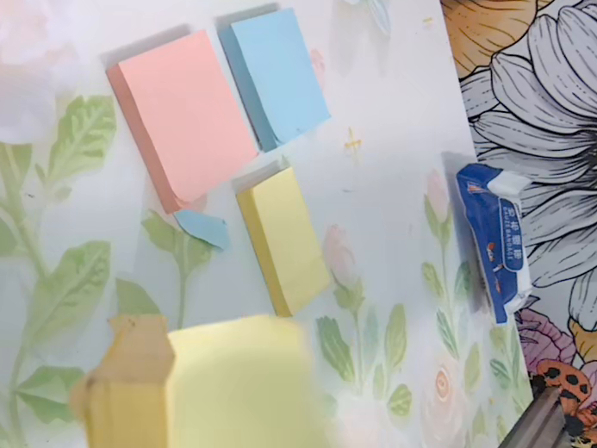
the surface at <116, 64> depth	292 mm
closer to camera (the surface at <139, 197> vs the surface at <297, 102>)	The surface at <139, 197>
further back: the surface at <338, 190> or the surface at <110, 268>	The surface at <338, 190>
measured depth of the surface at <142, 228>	288 mm
